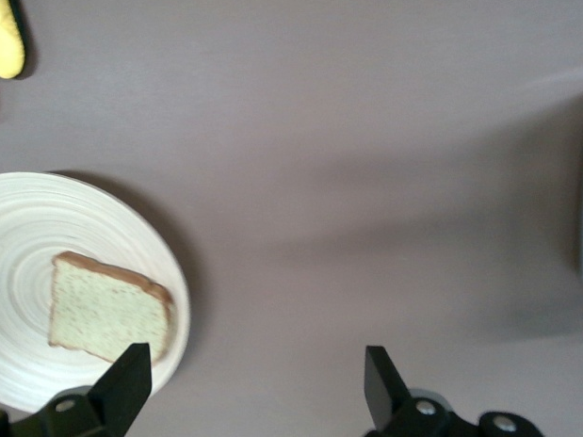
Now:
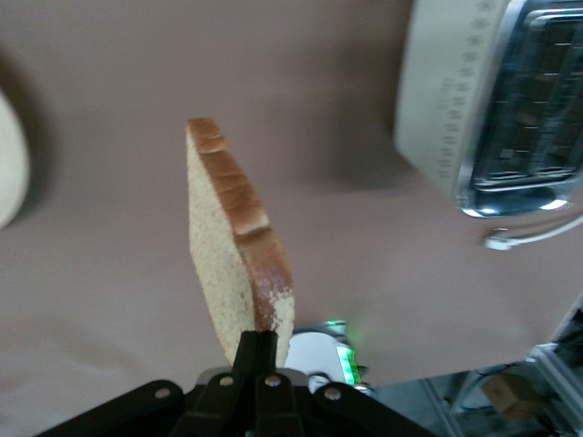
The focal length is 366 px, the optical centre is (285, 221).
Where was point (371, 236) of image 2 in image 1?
[562, 396]
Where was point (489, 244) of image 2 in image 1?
out of view
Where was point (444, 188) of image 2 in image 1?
out of view
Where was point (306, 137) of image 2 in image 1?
[473, 282]
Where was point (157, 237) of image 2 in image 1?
[302, 400]
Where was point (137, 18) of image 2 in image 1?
[301, 181]
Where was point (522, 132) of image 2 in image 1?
out of view
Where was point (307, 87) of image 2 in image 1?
[472, 228]
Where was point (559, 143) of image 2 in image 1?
out of view
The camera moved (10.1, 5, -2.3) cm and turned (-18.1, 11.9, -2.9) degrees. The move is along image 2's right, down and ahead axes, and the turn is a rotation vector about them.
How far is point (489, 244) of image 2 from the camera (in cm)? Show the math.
Match in image 1: out of view, so can't triangulate
Depth by eye: about 66.6 cm
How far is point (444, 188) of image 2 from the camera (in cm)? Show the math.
Match in image 1: out of view, so can't triangulate
Depth by eye: about 39.6 cm
